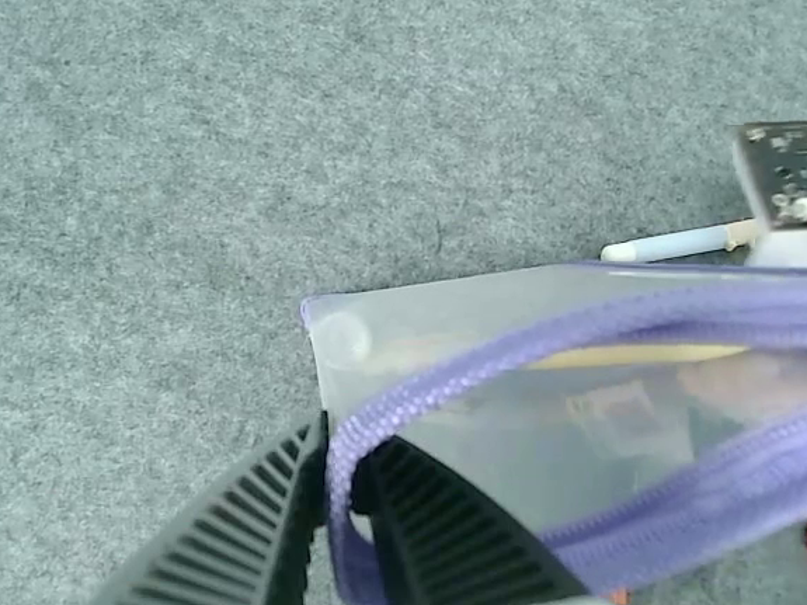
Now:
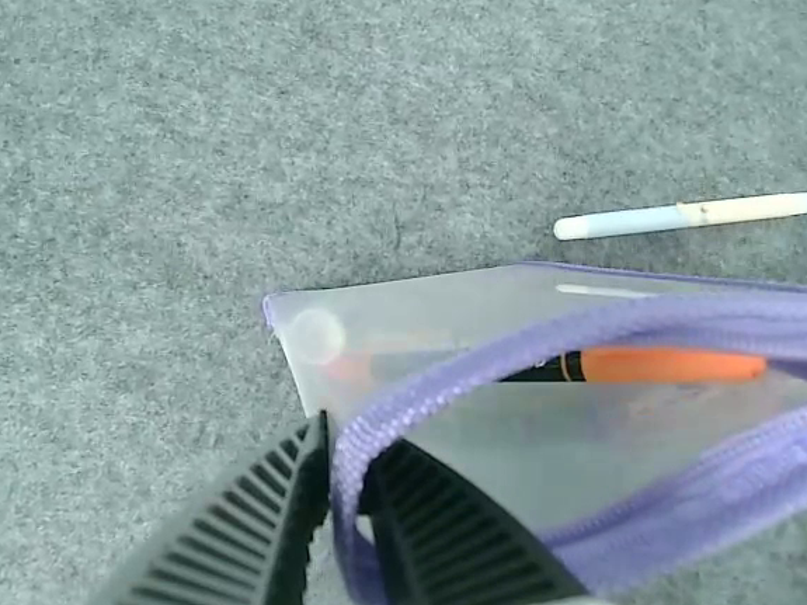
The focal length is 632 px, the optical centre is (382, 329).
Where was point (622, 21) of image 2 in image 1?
[669, 26]
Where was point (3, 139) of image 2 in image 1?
[53, 139]
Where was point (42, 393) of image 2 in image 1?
[87, 390]
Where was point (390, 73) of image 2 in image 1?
[434, 77]
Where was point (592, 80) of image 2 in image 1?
[638, 85]
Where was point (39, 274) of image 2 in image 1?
[86, 272]
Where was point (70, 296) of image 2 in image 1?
[115, 295]
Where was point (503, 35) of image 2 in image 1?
[548, 39]
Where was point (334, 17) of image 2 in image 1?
[379, 20]
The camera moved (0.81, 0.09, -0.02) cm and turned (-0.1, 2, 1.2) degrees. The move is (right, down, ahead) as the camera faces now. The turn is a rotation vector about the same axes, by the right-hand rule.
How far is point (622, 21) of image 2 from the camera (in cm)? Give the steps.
In image 1: (669, 26)
Lens distortion: small
With the camera's turn undone = (669, 26) rotated by (0.1, -2, -1.2) degrees = (637, 24)
Parallax in x = 637 - 622 = 15 px
Pixels from centre = 637 - 382 = 255 px
Depth = (focal length * move right - pixels from centre * move ahead) / parallax = (632 * 0.81 - 255 * (-0.02)) / 15 = (511.92 - (-5.1)) / 15 = 517.02 / 15 = 34.5 cm
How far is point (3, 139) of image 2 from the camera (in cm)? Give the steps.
In image 1: (53, 139)
Lens distortion: small
With the camera's turn undone = (53, 139) rotated by (0.1, -2, -1.2) degrees = (20, 141)
Parallax in x = 20 - 3 = 17 px
Pixels from centre = 20 - 382 = -362 px
Depth = (focal length * move right - pixels from centre * move ahead) / parallax = (632 * 0.81 - (-362) * (-0.02)) / 17 = (511.92 - 7.24) / 17 = 504.68 / 17 = 29.7 cm
